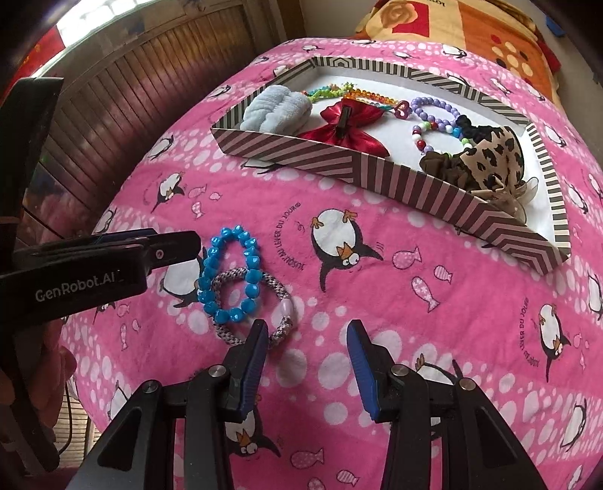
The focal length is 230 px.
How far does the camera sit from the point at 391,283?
5.37 inches

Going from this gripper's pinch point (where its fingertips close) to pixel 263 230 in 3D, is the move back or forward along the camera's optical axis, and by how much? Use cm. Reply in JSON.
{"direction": "forward", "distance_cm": 3.8}

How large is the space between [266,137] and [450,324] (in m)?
0.187

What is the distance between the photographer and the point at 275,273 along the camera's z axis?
0.500 feet

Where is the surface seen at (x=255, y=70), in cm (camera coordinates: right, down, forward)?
(-8.7, -35.8, 30.4)

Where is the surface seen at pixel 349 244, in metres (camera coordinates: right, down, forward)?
(0.031, -0.015, 0.152)

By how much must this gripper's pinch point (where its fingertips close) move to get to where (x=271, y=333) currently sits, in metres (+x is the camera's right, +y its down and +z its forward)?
(-0.020, 0.003, 0.006)

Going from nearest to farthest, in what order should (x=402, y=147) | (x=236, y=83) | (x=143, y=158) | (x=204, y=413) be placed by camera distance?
(x=204, y=413), (x=402, y=147), (x=143, y=158), (x=236, y=83)

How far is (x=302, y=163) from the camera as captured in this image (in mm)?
174

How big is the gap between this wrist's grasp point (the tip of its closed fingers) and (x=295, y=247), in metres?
0.058

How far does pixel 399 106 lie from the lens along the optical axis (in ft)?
0.623

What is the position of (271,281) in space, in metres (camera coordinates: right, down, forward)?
(-0.020, 0.009, 0.146)

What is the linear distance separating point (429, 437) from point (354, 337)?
0.215ft

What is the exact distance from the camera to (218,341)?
0.461 ft

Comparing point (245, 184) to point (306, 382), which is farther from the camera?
point (245, 184)

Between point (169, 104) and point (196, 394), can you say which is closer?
point (196, 394)

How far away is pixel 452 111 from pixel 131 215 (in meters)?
0.402

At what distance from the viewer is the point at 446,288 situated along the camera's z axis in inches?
5.04

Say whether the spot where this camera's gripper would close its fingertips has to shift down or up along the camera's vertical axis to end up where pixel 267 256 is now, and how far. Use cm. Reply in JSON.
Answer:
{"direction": "up", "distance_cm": 4.4}

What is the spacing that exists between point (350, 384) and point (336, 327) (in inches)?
1.37

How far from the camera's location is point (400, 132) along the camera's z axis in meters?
0.189

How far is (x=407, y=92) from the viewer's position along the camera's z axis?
0.222 meters

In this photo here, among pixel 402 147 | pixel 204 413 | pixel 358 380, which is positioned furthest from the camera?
pixel 402 147

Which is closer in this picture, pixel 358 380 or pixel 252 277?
pixel 358 380

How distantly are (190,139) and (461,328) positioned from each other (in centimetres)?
34.5

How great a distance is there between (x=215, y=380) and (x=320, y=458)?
85 mm

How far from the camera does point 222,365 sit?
0.269 feet
